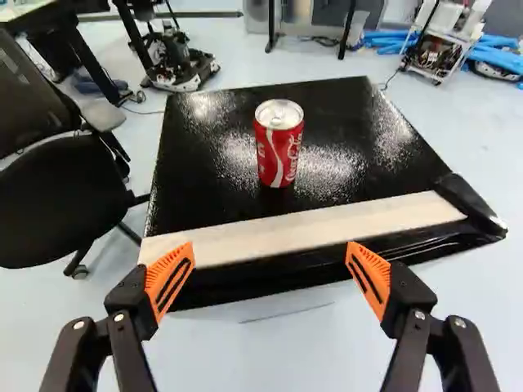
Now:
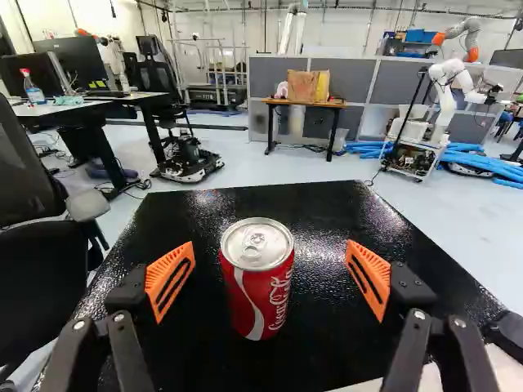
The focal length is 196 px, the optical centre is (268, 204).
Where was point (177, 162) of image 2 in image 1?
[167, 67]
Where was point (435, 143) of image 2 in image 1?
[467, 34]
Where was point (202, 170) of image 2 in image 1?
[196, 76]
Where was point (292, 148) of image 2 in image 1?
[299, 42]
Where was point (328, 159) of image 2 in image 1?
[341, 56]
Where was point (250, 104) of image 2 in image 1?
out of view
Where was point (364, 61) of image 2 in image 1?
out of view
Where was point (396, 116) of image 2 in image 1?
out of view
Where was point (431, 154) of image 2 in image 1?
[458, 50]
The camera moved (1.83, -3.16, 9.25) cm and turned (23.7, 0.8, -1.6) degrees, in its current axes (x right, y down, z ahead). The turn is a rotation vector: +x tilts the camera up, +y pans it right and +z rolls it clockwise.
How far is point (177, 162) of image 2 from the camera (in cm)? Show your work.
In image 1: (167, 67)
Lens distortion: small
With the camera's turn undone = (167, 67) rotated by (-23.7, -0.8, 1.6) degrees = (183, 162)
Disparity in x = 183 - 177 = 6 px, too small to triangulate
Depth: about 205.9 cm
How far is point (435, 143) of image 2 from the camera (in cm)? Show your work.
In image 1: (467, 34)
Lens distortion: too large to triangulate
Depth: about 211.1 cm
